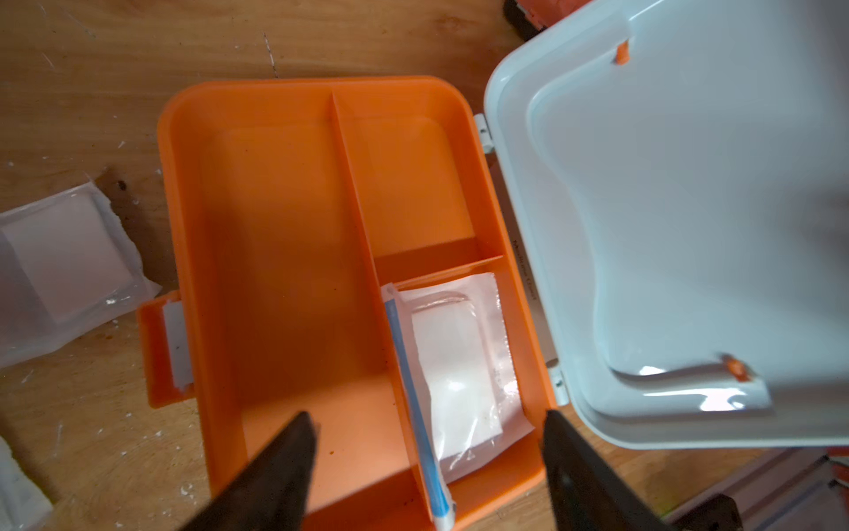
required lateral move for the orange tray at 276,257 = left
the orange tray at 276,257 approach depth from the jaw tips (mm) = 76
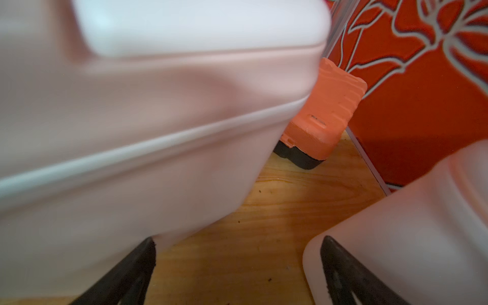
required lateral move for the orange-red tool case at 324,111 = right
the orange-red tool case at 324,111 approach depth from the jaw tips (mm) = 139
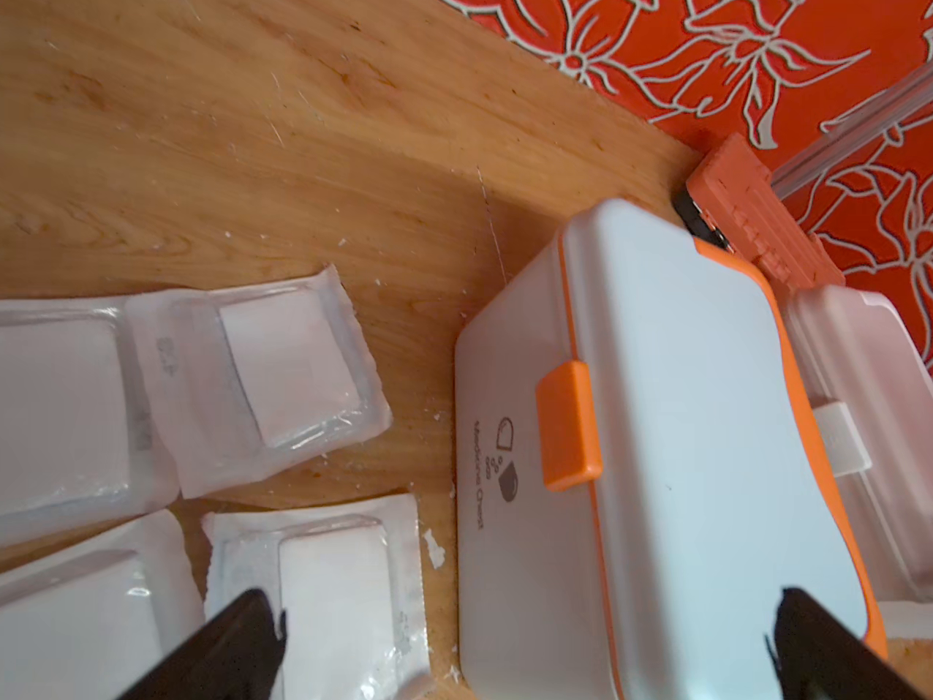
required lateral move for the gauze packets at 304,358 = left
the gauze packets at 304,358 approach depth from the jaw tips (mm) = 173
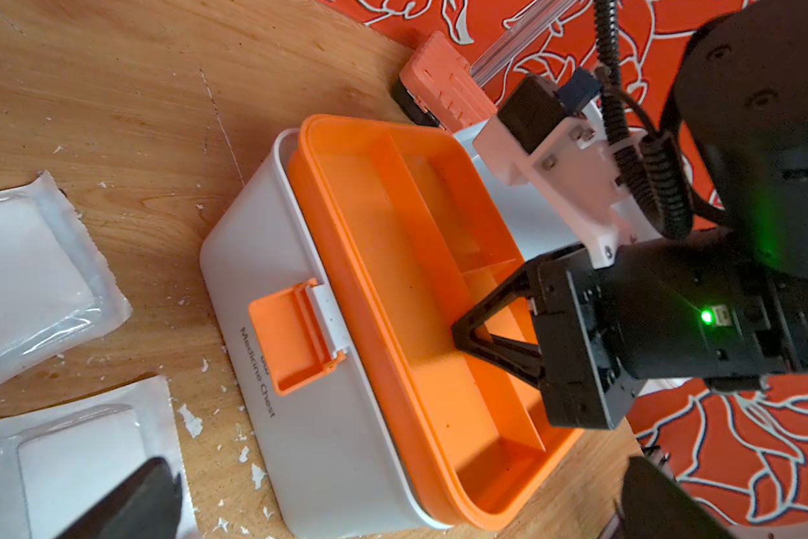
required lateral move for the orange tray at 418,272 = right
the orange tray at 418,272 approach depth from the jaw tips (mm) = 199
